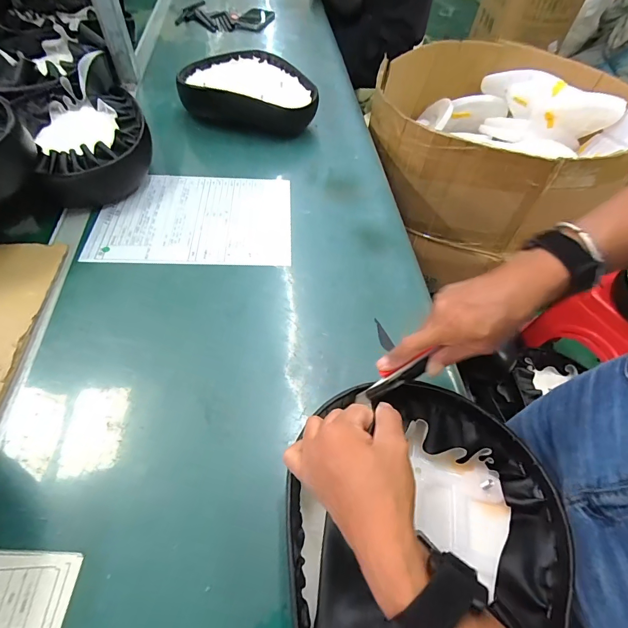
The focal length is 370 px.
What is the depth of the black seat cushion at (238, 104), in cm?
76.9
